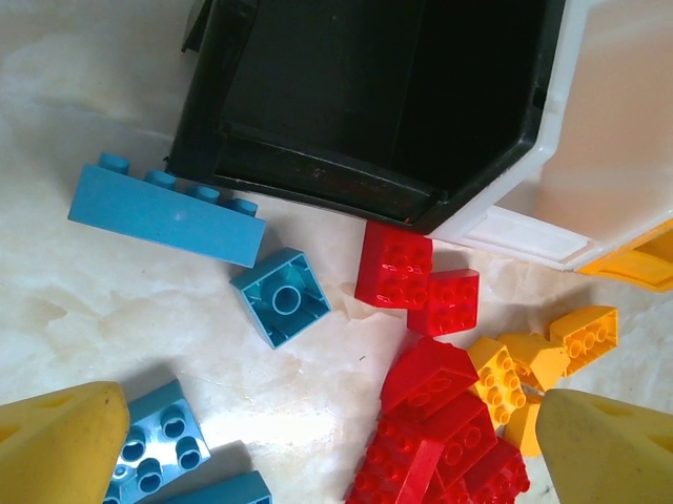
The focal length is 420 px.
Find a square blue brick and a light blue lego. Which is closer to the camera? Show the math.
Square blue brick: pixel (164, 446), depth ≈ 16.5 cm
Light blue lego: pixel (145, 209), depth ≈ 13.9 cm
Comparison: 13.9 < 16.5
Answer: light blue lego
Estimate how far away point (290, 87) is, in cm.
18.6
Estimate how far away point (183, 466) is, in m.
0.165
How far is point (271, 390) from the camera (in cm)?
20.5
